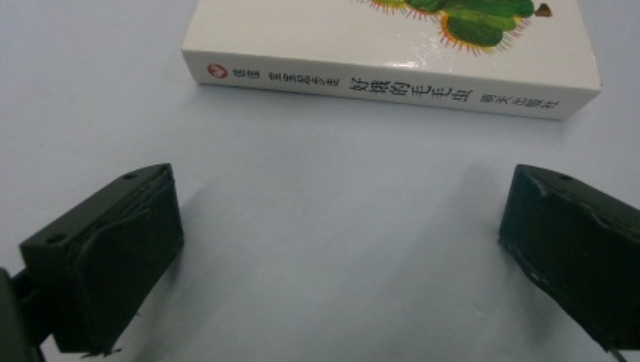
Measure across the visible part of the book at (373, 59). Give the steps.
Actual size ~ 13.0 cm
Edge pixels: (184, 59), (595, 59)
Size in pixels = 595 - 184 = 411 px
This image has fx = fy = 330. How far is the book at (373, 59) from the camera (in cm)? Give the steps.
Depth = focal length * actual size / size in pixels = 330 * 13.0 / 411 = 10.4 cm
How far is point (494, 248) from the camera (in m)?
0.095
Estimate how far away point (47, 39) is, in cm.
12.3
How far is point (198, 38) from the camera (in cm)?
10.3
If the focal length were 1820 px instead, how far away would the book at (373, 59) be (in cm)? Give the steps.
Depth = focal length * actual size / size in pixels = 1820 * 13.0 / 411 = 57.6 cm
